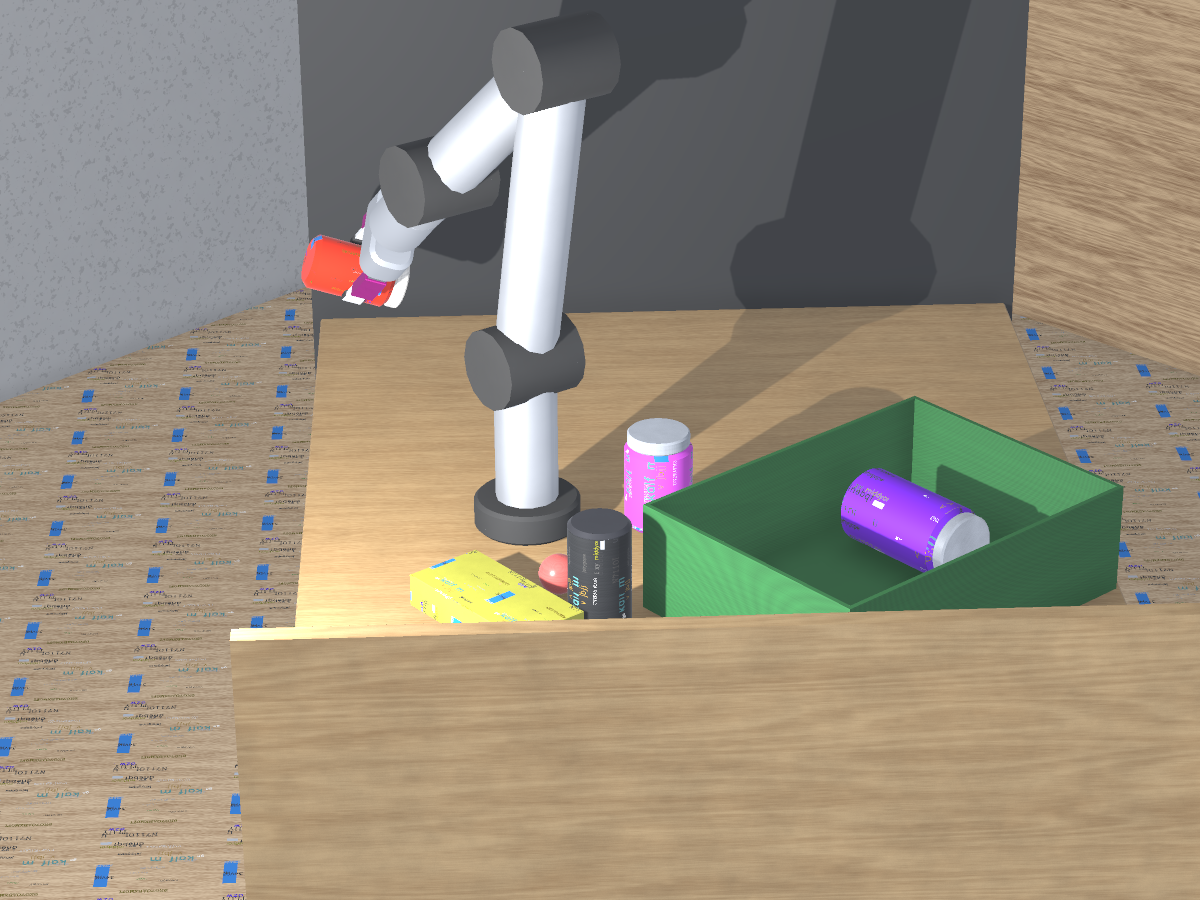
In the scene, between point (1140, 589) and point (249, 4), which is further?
point (249, 4)

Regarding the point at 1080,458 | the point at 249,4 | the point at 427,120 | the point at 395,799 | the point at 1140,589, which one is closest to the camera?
the point at 395,799

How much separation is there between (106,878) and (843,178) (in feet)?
4.918

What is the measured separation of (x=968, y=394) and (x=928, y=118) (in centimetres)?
37.0

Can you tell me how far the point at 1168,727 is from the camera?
2.638 meters

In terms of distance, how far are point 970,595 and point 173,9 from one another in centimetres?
321.4

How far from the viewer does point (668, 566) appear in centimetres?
326.0

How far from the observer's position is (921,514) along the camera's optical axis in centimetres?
333.2

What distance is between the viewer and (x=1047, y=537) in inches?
127.28

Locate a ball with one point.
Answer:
[554, 574]

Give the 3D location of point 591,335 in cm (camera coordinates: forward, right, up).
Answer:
(394.9, -1.1, 14.2)

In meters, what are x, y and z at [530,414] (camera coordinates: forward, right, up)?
(3.395, -0.074, 0.038)

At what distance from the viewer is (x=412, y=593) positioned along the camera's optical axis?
3311 millimetres

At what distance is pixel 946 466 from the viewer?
11.430 feet

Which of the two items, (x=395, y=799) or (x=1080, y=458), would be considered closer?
(x=395, y=799)

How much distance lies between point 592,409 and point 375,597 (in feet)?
1.693

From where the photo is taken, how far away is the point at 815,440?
3.402 metres

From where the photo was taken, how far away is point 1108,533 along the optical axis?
10.834 ft
